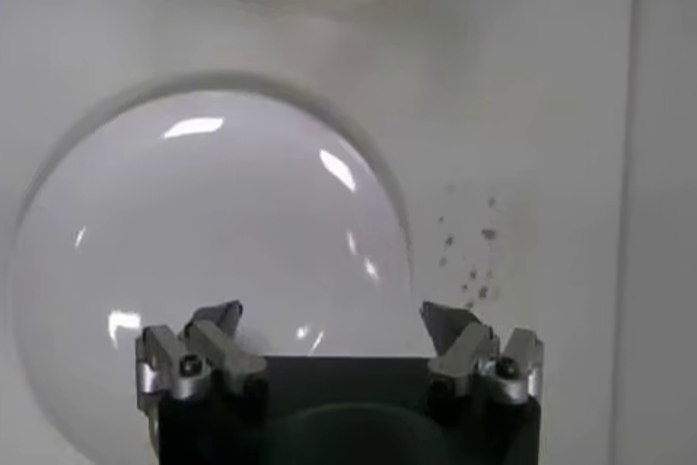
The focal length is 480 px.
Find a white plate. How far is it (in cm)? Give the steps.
Pixel: (215, 203)
Endpoints: (14, 334), (384, 191)
Span in the image = sqrt((384 - 14)^2 + (334 - 191)^2) = 397 px
Physical span: about 30.6 cm
Distance from the camera = focal length * physical span / span in the image = 480 * 30.6 / 397 = 37.0 cm
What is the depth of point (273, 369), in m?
0.160
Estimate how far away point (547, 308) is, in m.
0.465
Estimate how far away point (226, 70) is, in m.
0.413
